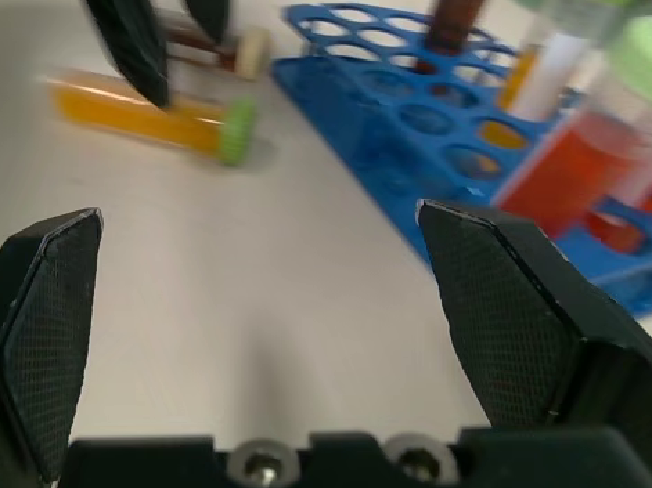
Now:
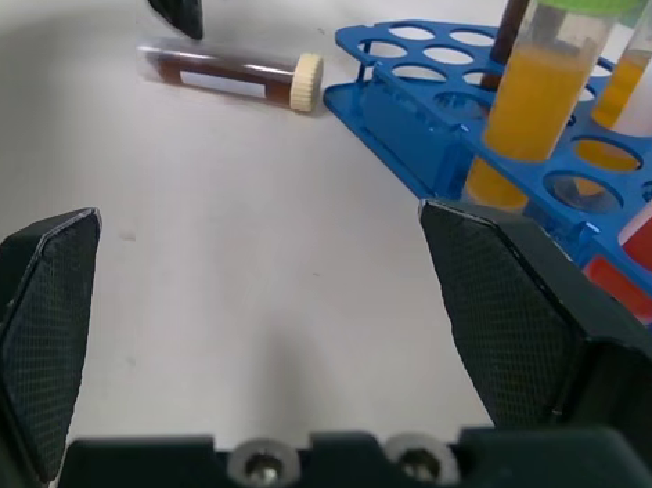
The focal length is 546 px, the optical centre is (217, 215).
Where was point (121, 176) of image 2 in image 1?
[73, 127]
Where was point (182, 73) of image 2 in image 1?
hidden
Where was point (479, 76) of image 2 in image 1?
[406, 59]
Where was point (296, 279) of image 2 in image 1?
[225, 226]
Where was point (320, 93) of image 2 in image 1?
[266, 64]
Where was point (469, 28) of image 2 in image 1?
[404, 15]
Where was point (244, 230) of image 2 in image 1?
[183, 181]
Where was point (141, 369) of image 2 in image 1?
hidden
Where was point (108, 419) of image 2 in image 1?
hidden
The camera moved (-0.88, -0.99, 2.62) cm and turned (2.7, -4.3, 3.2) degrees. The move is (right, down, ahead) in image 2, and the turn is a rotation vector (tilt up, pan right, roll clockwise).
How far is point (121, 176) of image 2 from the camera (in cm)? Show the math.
Same point in image 1: (73, 127)
Lens distortion: small
Corrected for the turn = (73, 127) rotated by (-2.7, 4.3, -3.2) degrees = (113, 161)
Shift in y = 161 - 176 = -15 px
Pixels from centre = 161 - 215 = -54 px
Depth = (focal length · move down - pixels from centre · move ahead) / shift = (546 · (-0.99) - (-54) · 2.62) / (-15) = (-540.54 - (-141.48)) / (-15) = -399.06 / (-15) = 26.6 cm
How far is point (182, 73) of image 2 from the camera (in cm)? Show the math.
Same point in image 1: hidden, so can't triangulate
Depth by eye ≈ 33.5 cm
